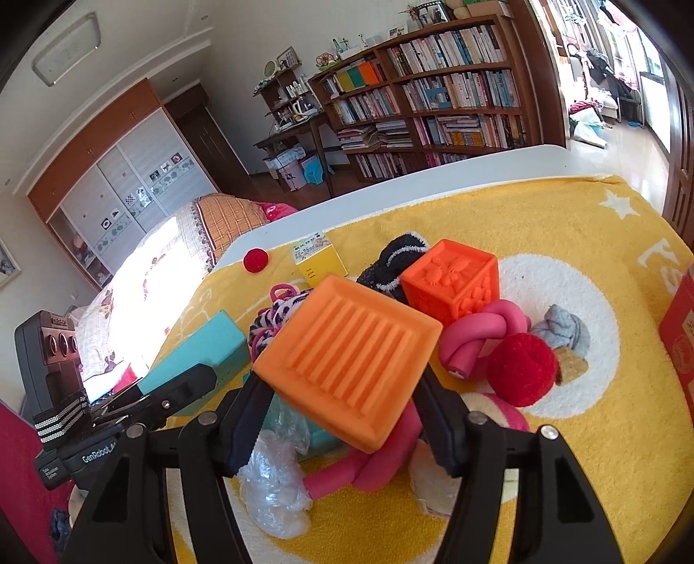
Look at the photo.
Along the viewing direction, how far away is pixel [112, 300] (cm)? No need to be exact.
114 centimetres
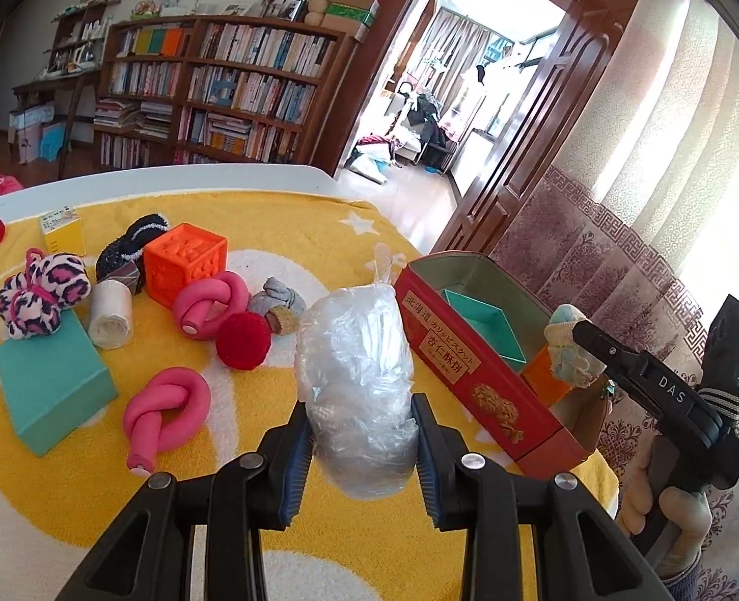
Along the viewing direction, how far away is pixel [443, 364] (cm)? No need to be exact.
27 centimetres
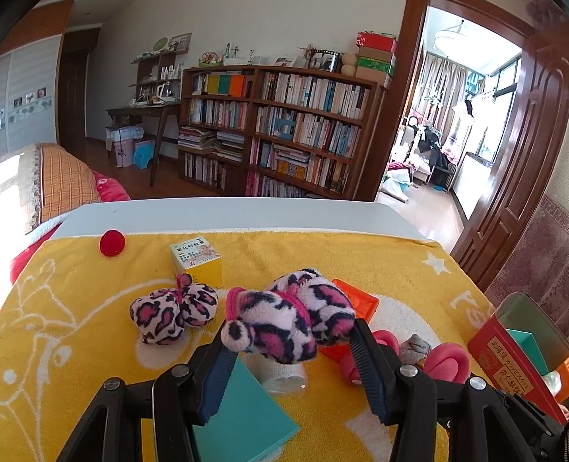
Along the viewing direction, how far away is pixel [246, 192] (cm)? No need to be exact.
195 centimetres
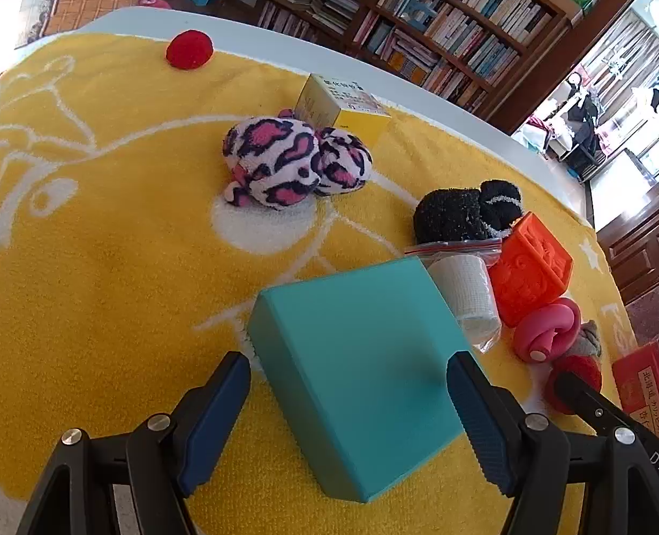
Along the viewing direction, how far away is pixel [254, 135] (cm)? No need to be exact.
15 centimetres
